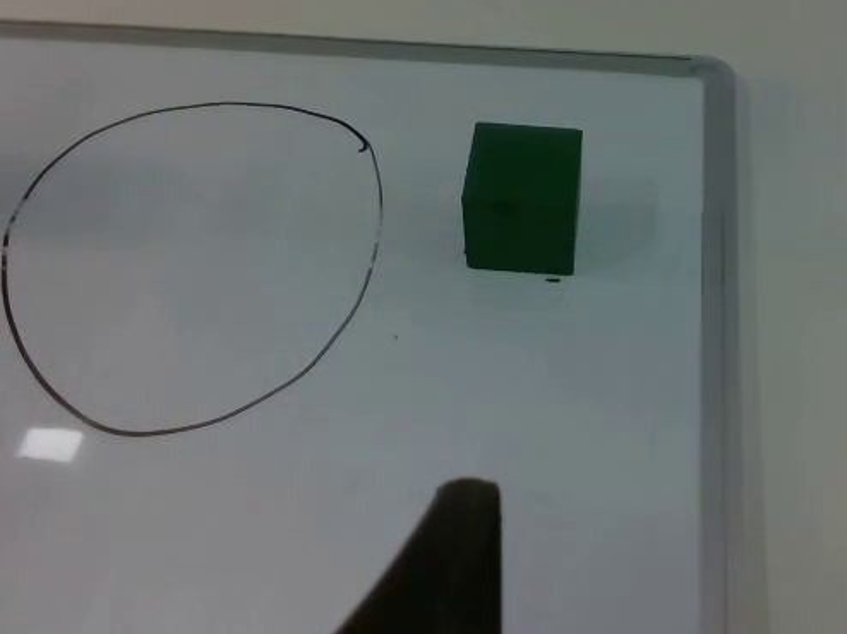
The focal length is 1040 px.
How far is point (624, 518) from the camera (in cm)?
40.6
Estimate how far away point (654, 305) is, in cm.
47.6
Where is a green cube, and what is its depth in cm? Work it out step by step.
Location: (523, 196)
Opposite edges: (515, 271), (526, 126)
Size in the image = √((526 - 515)² + (271 - 126)²) = 145 px
Real size ≈ 6.7 cm
Depth = focal length · real size / size in the image = 1040 · 6.7 / 145 = 48.1 cm
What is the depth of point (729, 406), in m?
0.440
